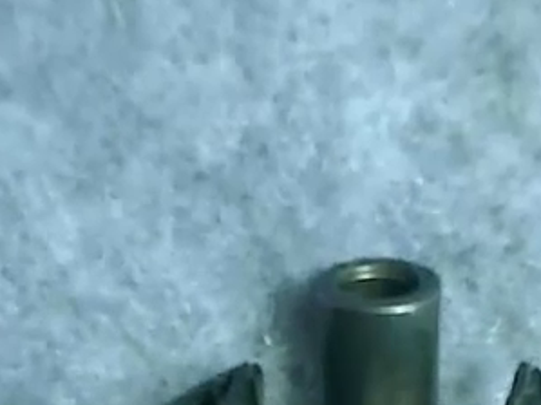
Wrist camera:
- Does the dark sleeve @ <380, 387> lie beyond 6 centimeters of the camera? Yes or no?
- Yes
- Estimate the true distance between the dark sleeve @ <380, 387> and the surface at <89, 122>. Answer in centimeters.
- 5.4 centimeters
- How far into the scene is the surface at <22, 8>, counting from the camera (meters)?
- 0.112 meters
